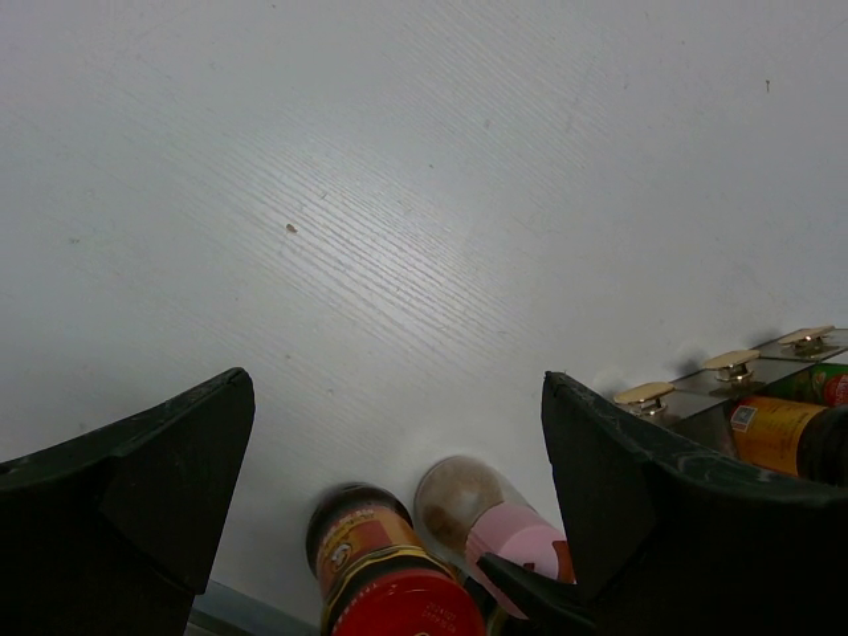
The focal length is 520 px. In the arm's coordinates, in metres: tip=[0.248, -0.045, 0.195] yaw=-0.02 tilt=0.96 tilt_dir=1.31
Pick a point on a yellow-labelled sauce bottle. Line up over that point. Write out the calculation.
Yellow-labelled sauce bottle: pixel (793, 437)
Spot straight below the gripper: (312, 357)
Gap right in the image: about 0.279 m
Gap up in the image: about -0.047 m
Image right, in the arm's axes = (cos(yaw), sin(yaw)) = (cos(-0.02), sin(-0.02)) = (1.000, -0.020)
Image up, in the arm's axes = (-sin(yaw), cos(yaw)) = (0.020, 1.000)
Move = gap right * image right + gap up * image up = 0.279 * (1.000, -0.020) + (-0.047) * (0.020, 1.000) = (0.278, -0.053) m
Goal = tip + move = (0.248, -0.045) + (0.278, -0.053) = (0.526, -0.098) m
Length of the move = sqrt(0.278^2 + (-0.053)^2) = 0.283 m
Already lined up (within 0.02 m)? 0.283 >= 0.02, so no
